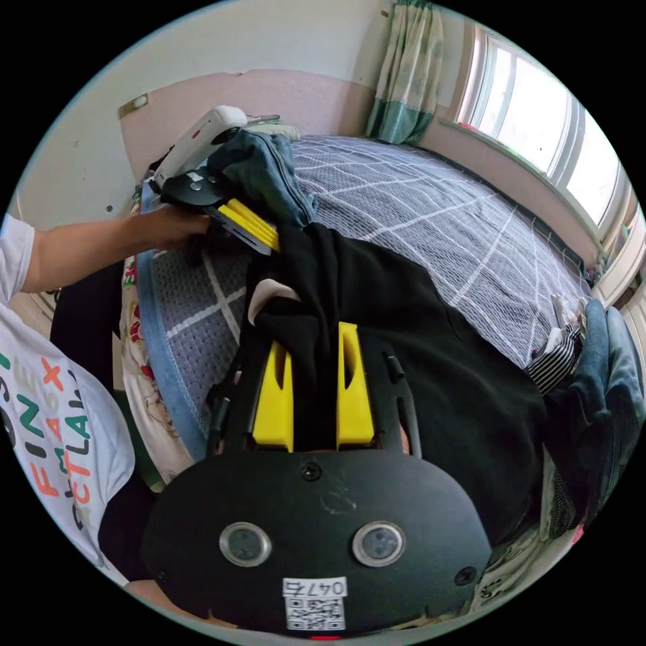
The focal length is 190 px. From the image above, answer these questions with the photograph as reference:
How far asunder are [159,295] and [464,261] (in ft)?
1.88

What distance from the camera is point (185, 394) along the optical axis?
0.16m

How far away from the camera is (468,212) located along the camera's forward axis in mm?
501

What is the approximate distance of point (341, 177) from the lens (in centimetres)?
46.9

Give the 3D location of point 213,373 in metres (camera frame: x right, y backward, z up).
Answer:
(-0.118, -0.176, -0.051)

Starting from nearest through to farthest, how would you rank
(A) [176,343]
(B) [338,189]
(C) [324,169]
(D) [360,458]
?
(D) [360,458]
(A) [176,343]
(B) [338,189]
(C) [324,169]

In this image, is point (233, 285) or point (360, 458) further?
point (233, 285)

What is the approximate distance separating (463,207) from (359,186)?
44.4 cm

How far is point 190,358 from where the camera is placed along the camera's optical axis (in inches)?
7.16

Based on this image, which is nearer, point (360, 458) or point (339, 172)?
point (360, 458)

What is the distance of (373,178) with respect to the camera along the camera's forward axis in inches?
19.62

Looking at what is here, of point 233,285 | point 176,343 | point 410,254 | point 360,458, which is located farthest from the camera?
point 410,254

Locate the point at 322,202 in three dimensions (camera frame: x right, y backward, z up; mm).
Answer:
(-5, -373, 275)

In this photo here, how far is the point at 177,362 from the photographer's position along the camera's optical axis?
0.18 meters

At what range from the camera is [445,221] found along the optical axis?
420 millimetres

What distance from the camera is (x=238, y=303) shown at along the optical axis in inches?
8.68

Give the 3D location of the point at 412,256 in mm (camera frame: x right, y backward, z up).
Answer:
(159, -309, 125)

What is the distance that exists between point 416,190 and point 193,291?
708mm

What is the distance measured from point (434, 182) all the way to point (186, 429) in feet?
3.48

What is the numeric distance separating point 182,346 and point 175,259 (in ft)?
0.57

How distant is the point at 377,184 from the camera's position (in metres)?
0.48

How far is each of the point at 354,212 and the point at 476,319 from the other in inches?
12.50

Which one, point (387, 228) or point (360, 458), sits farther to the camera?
point (387, 228)
